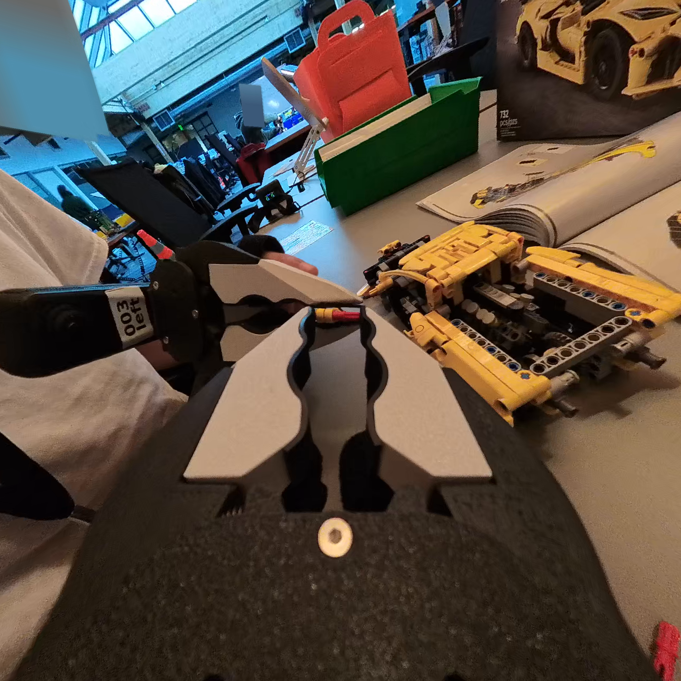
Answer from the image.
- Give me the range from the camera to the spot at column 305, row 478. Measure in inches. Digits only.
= 8
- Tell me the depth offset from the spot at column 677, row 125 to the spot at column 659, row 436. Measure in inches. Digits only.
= -4
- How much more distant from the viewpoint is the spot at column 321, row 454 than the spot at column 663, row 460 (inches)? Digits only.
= 3
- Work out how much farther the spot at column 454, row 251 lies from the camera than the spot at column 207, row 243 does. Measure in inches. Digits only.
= 1
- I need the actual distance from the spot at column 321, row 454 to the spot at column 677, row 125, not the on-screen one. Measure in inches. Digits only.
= 16
